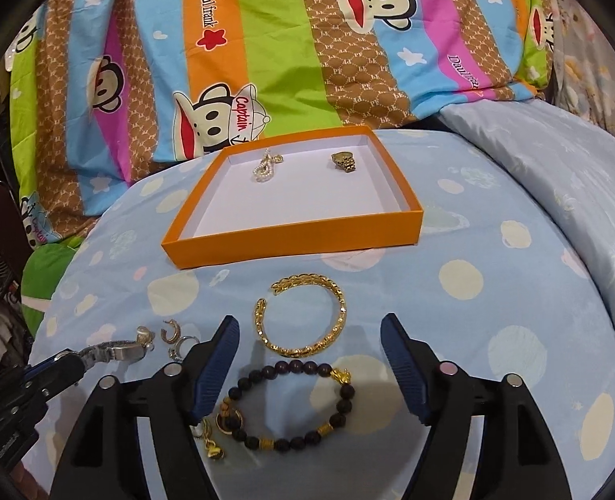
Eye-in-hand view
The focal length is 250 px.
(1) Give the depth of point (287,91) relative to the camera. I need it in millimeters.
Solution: Depth: 424 mm.
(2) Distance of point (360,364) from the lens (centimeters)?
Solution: The camera is 12 cm from point (360,364).
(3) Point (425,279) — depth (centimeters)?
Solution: It's roughly 16 cm from the lens.
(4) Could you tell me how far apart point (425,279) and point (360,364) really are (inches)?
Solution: Just about 3 in.
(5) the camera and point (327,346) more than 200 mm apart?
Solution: No.
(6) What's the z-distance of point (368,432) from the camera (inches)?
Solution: Roughly 4 in.
